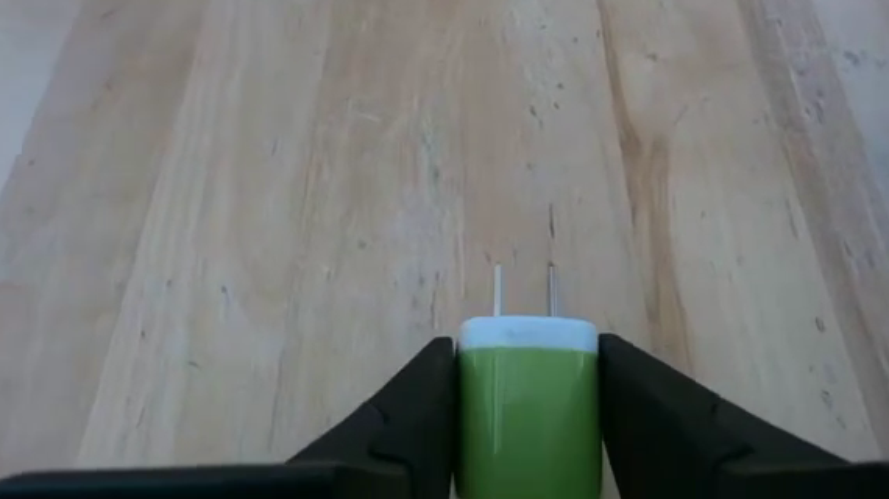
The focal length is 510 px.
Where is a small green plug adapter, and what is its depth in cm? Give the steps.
Location: (529, 414)
Endpoints: (461, 385), (598, 388)
Apparent span = sqrt((598 - 461)^2 + (388 - 385)^2) = 137 px
Actual span ≈ 2.6 cm
Distance from the camera = focal length * actual span / apparent span = 510 * 2.6 / 137 = 9.7 cm
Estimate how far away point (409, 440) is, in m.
0.06
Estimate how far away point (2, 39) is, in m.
0.18
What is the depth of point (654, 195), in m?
0.14
